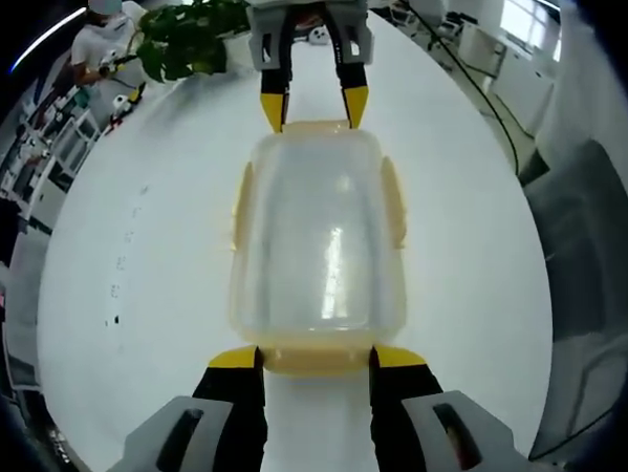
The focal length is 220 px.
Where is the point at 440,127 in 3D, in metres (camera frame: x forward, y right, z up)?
(0.279, 0.198, 0.173)

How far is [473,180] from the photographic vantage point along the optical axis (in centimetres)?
23.4

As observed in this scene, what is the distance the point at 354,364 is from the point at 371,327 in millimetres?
68

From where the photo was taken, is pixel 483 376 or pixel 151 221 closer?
pixel 483 376

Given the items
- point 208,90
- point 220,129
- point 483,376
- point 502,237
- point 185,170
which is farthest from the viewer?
point 208,90

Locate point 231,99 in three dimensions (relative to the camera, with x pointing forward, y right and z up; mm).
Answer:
(364, -166, 276)

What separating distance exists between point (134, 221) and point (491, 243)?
19.19 inches

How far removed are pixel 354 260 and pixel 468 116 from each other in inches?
14.10

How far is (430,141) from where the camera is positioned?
0.266m

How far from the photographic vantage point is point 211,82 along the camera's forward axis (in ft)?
1.417

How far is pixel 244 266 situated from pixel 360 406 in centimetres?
17.0

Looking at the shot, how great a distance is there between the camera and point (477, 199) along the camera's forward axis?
222 mm

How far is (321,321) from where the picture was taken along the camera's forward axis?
0.174 meters

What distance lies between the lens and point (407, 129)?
0.913 feet

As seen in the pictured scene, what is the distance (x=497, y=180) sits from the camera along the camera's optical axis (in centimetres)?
23.1

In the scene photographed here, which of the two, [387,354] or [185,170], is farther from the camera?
[185,170]

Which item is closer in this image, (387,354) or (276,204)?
(387,354)

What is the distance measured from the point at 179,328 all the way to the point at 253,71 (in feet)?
1.746

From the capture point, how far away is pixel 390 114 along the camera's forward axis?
295mm

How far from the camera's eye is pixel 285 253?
0.664 feet

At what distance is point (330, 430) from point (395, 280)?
0.152 m

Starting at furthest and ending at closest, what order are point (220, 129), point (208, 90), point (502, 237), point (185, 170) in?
1. point (208, 90)
2. point (220, 129)
3. point (185, 170)
4. point (502, 237)

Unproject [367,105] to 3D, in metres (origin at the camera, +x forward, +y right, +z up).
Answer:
(0.309, 0.086, 0.212)
